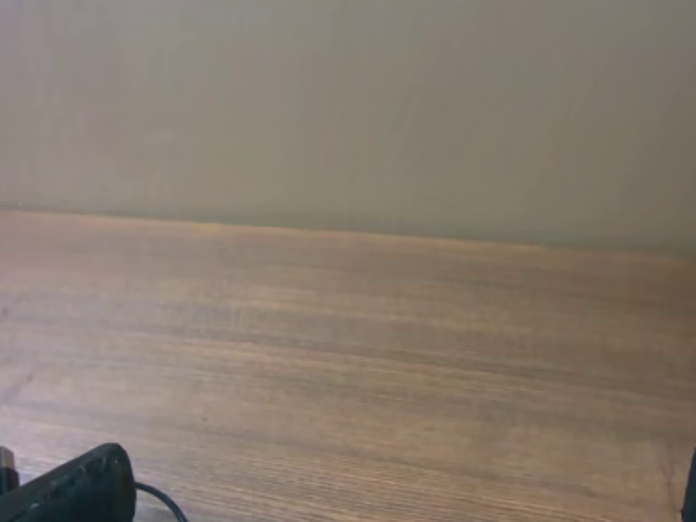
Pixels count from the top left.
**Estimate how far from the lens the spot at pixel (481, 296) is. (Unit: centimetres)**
About 51.1 cm.

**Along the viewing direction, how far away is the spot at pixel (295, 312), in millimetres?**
About 510 mm.

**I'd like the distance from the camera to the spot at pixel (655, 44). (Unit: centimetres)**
About 50.0 cm.

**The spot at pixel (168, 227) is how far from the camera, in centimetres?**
About 71.3 cm.

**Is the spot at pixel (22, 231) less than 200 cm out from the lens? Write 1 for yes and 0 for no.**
1

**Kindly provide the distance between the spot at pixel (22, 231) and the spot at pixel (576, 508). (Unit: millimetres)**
About 683 mm.

